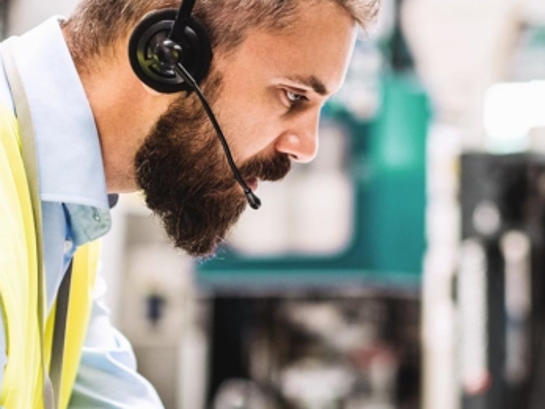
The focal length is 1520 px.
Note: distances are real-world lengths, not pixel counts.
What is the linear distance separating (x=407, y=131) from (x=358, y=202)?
0.47 metres

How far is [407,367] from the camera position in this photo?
8.08m

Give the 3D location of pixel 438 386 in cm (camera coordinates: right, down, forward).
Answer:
(89, 97, 806)

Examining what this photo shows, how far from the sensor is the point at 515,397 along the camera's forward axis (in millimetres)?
6178

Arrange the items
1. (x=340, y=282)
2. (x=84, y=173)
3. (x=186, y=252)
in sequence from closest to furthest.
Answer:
1. (x=84, y=173)
2. (x=186, y=252)
3. (x=340, y=282)

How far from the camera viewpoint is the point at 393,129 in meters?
7.98

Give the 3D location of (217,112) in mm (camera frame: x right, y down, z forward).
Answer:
(-60, -101, 1695)

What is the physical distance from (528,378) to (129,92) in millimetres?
4785

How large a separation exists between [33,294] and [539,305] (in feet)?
15.2

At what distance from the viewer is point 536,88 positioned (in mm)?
12928

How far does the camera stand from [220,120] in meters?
1.71

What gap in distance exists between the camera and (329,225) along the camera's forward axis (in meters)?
7.99

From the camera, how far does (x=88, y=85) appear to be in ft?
5.54

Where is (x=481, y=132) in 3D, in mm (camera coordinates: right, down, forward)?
(1081, -372, 7835)

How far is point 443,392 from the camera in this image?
8.00 meters

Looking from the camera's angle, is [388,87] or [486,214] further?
[388,87]

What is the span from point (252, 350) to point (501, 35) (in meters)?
2.14

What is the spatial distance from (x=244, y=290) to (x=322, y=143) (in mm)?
888

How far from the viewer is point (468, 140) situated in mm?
7832

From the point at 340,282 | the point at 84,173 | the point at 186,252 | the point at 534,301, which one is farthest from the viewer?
the point at 340,282

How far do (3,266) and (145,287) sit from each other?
7.06 m

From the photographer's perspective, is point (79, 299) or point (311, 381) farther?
point (311, 381)

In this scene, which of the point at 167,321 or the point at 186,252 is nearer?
the point at 186,252
